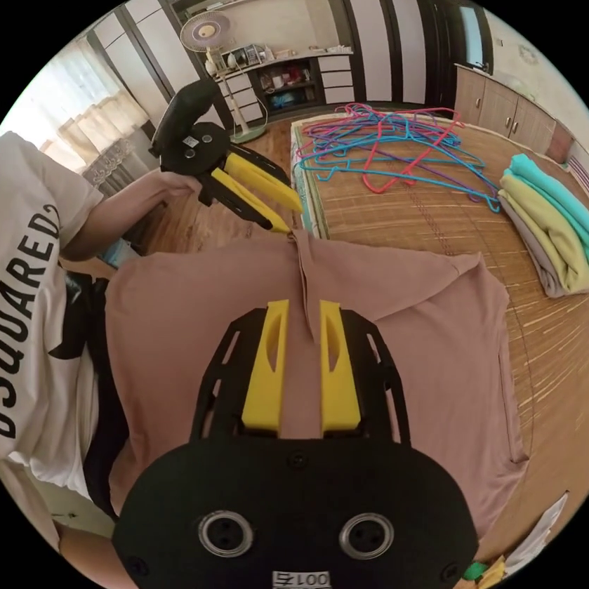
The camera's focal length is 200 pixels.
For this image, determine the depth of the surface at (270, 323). approx. 9.7 centimetres
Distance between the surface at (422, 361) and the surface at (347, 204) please approx. 25.8 centimetres
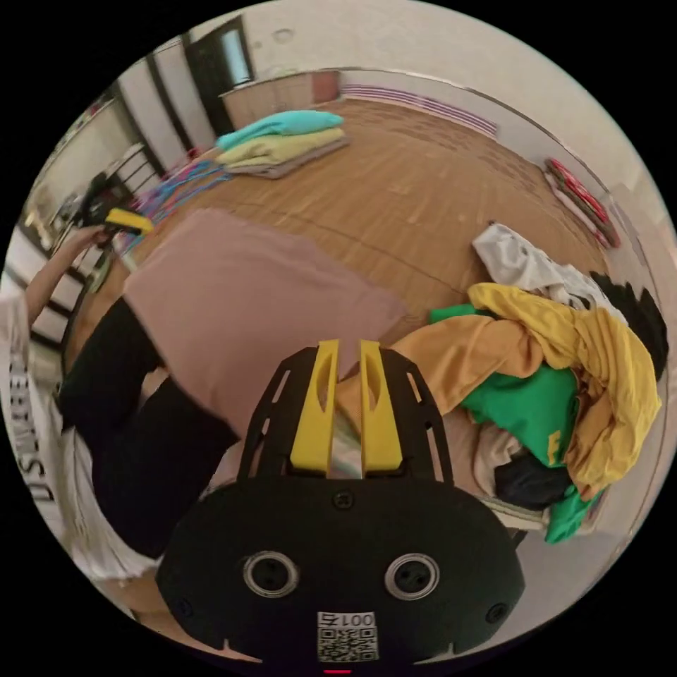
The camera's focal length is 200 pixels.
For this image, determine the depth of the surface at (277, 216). approx. 32.4 centimetres
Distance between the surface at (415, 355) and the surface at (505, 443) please approx. 16.9 centimetres
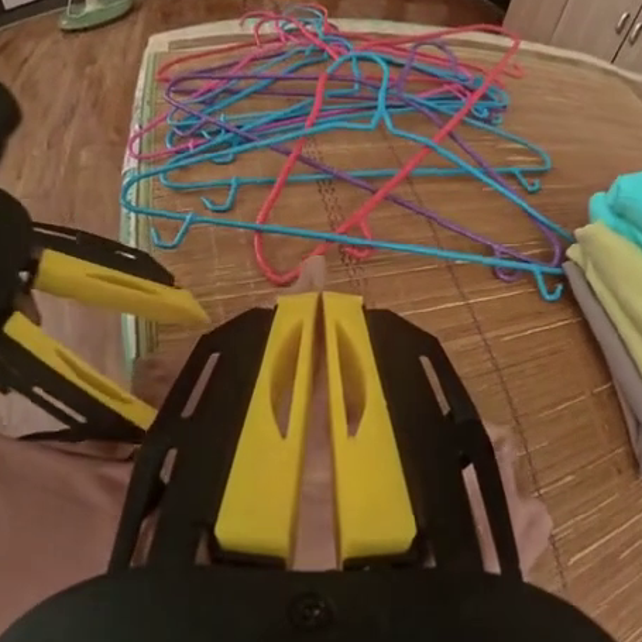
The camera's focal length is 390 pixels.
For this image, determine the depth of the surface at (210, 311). approx. 29.5 centimetres
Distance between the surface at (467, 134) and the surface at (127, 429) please approx. 45.8 centimetres
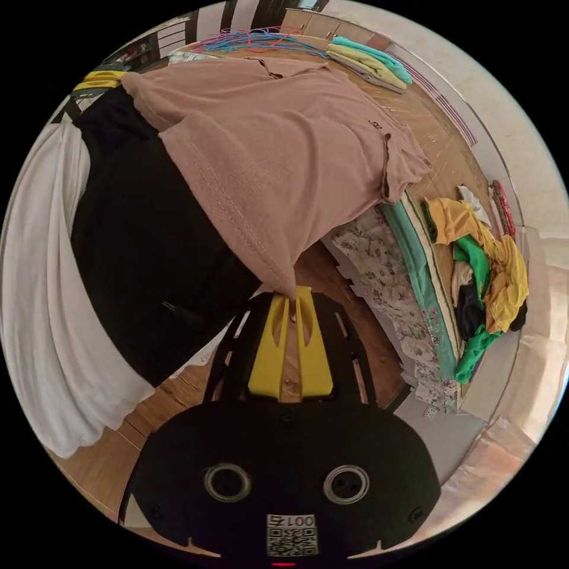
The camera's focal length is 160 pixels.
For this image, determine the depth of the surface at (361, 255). approx. 43.7 centimetres
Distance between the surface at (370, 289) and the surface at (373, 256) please approx. 13.1 centimetres
